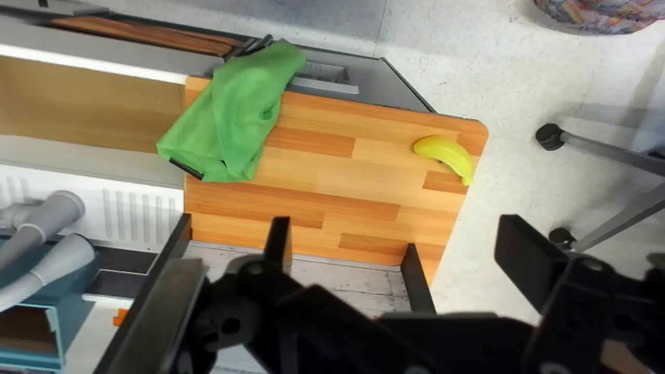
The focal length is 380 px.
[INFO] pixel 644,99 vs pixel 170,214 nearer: pixel 170,214
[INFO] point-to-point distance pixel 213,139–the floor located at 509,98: 40.1 inches
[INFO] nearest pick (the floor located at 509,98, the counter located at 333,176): the counter
